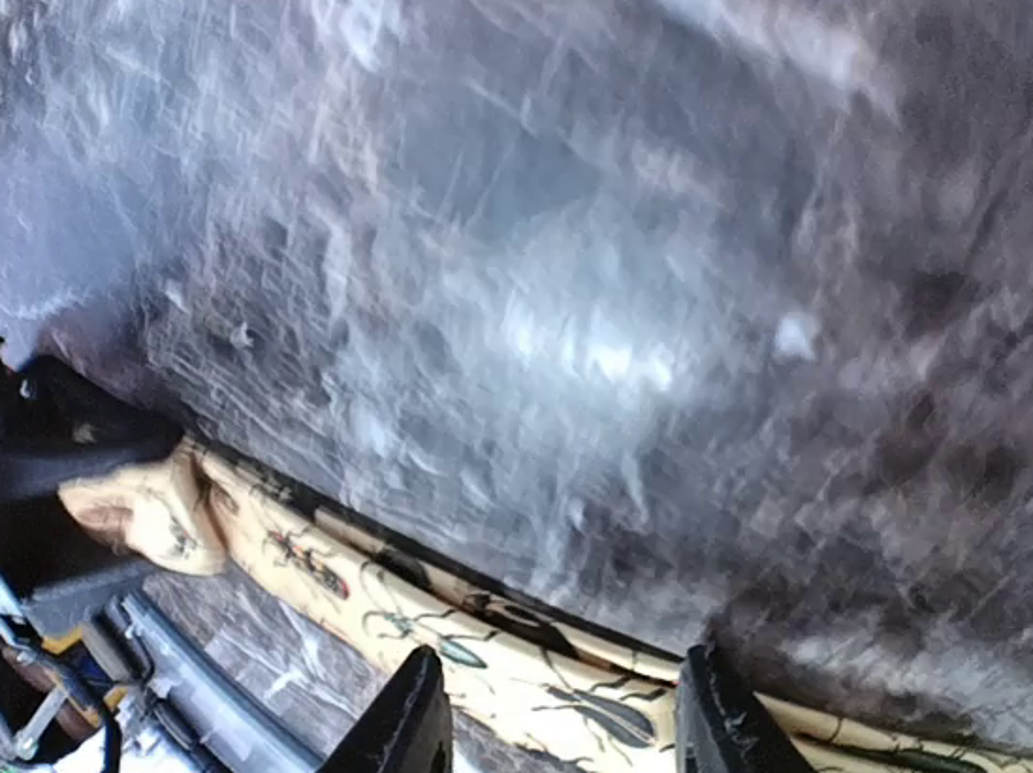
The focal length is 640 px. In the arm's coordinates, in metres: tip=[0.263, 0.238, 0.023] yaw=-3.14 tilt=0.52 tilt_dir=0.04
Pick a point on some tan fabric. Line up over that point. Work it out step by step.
Tan fabric: pixel (569, 696)
Going straight down, the gripper lands at: (594, 634)
Error right in the image ≈ -0.001 m
Error up in the image ≈ -0.012 m
Image right, in the arm's axes = (cos(yaw), sin(yaw)) = (cos(-3.14), sin(-3.14)) = (-1.000, -0.002)
Image up, in the arm's axes = (-sin(yaw), cos(yaw)) = (0.002, -1.000)
Move = error right · image right + error up · image up = -0.001 · (-1.000, -0.002) + (-0.012) · (0.002, -1.000) = (0.001, 0.012) m
New position = tip + move = (0.263, 0.238) + (0.001, 0.012) = (0.264, 0.250) m
Distance to move = √(0.001² + 0.012²) = 0.012 m
Already lined up (within 0.02 m)? 0.012 < 0.02, so yes
